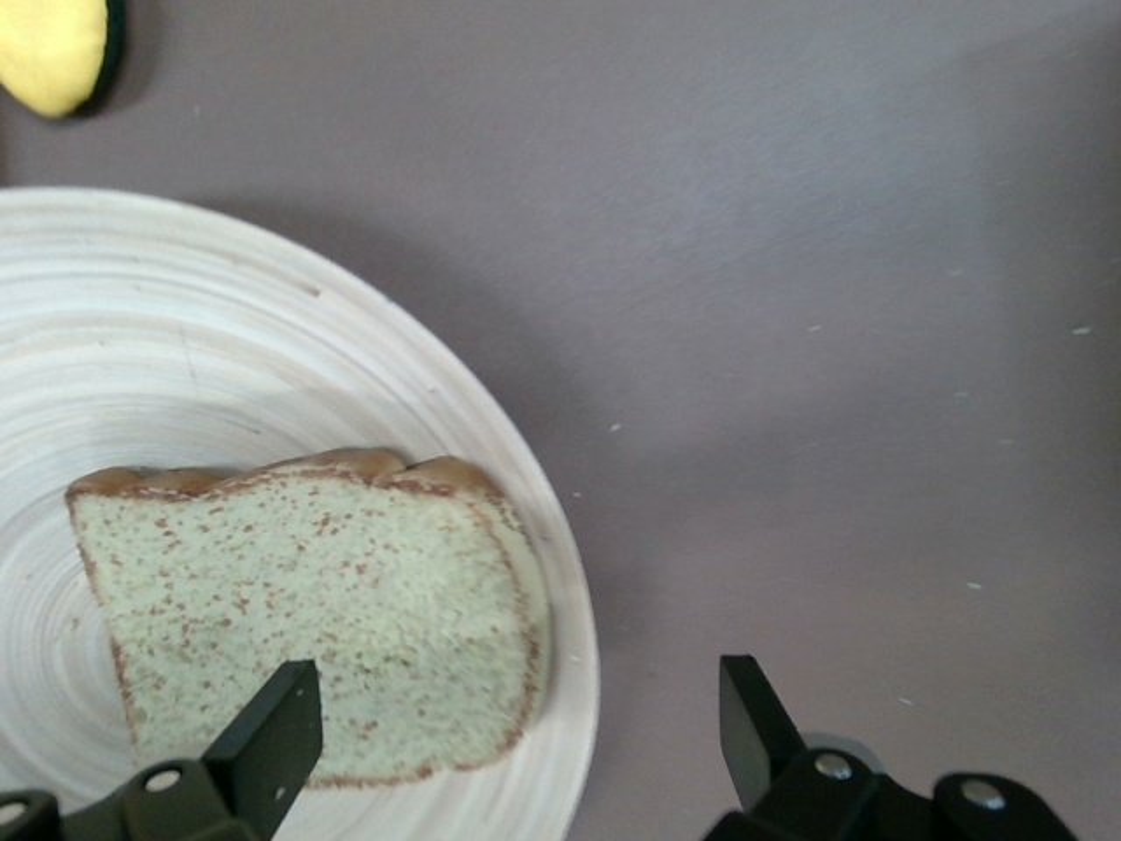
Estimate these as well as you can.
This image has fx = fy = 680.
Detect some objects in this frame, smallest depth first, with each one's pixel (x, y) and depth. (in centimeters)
1. white round plate: [135, 330], 20.4 cm
2. bread slice: [415, 594], 20.9 cm

